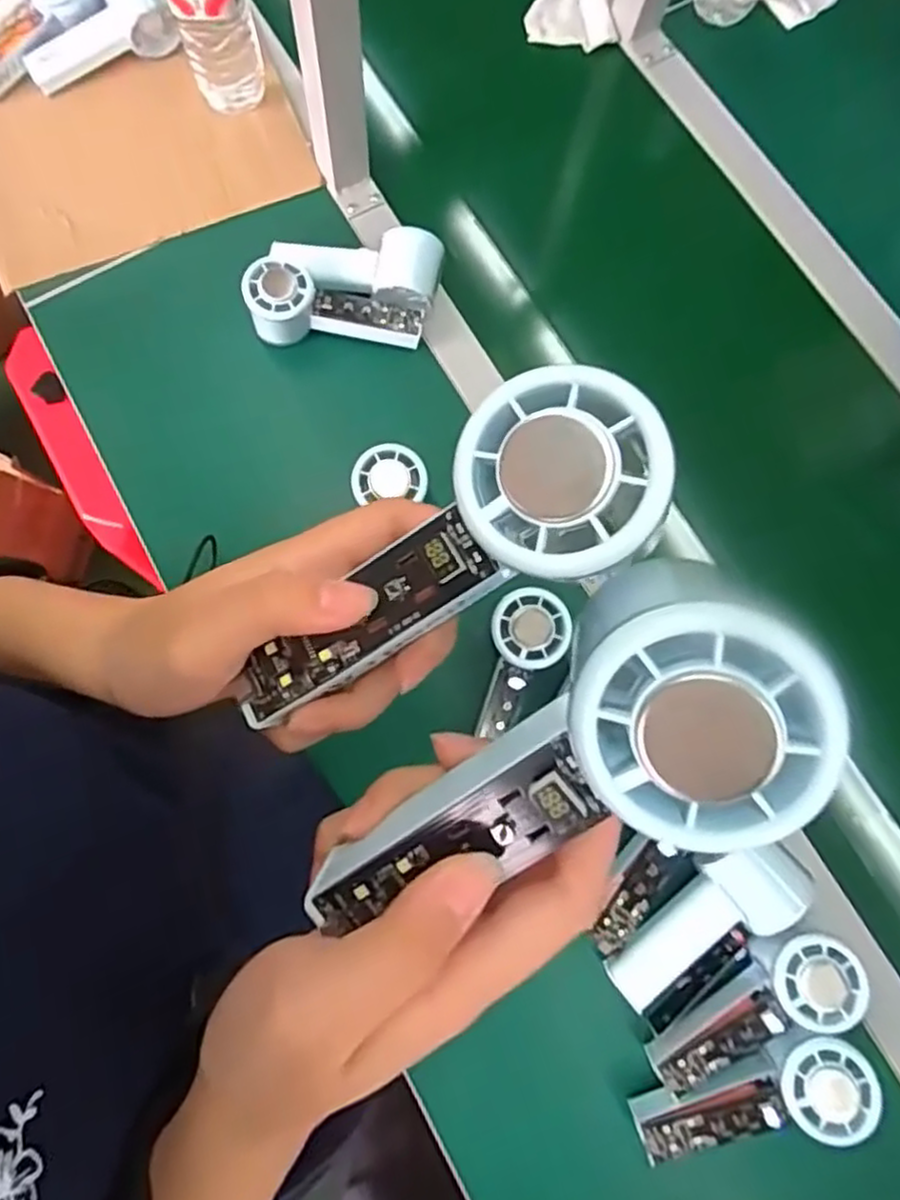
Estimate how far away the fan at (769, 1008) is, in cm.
46.6
